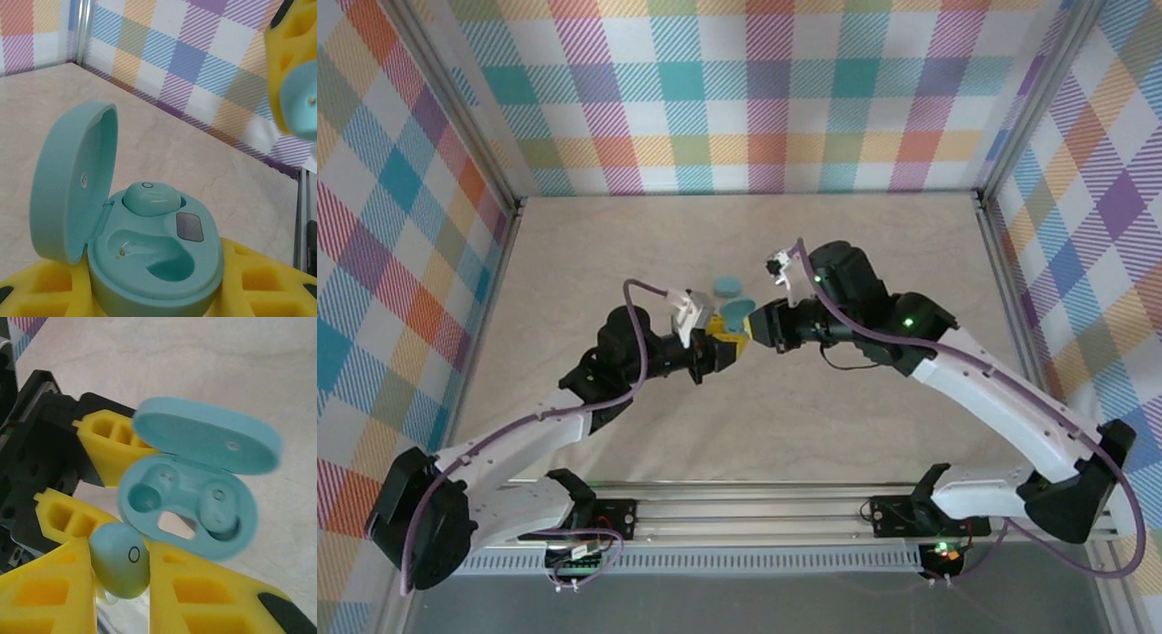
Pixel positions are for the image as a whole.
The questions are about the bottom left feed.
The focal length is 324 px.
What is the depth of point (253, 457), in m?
0.11
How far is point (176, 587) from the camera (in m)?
0.07
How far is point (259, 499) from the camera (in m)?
0.34
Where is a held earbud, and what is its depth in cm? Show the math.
Pixel: (122, 570)
Edge pixels: (118, 522), (121, 597)
Span in the image = sqrt((121 - 118)**2 + (597 - 522)**2) = 75 px
Physical span ~ 1.9 cm
Depth = focal length * physical span / span in the image = 324 * 1.9 / 75 = 8.2 cm
